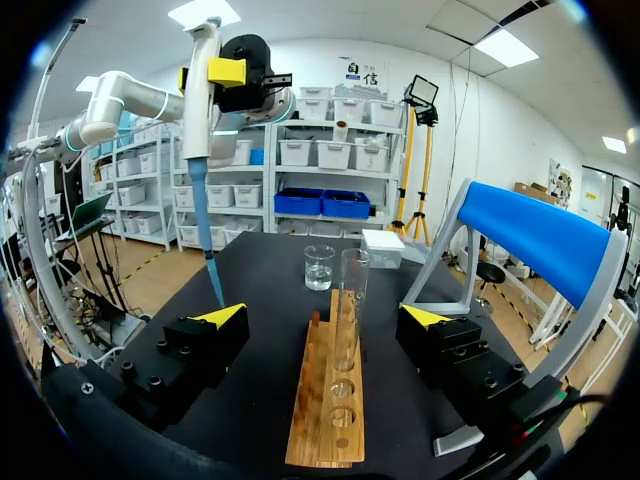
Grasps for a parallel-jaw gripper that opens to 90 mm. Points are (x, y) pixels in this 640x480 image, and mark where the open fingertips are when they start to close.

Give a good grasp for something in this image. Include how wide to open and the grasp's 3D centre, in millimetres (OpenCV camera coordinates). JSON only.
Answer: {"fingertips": [[299, 268], [338, 270]], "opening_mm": 82, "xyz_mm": [-12, 73, 434]}

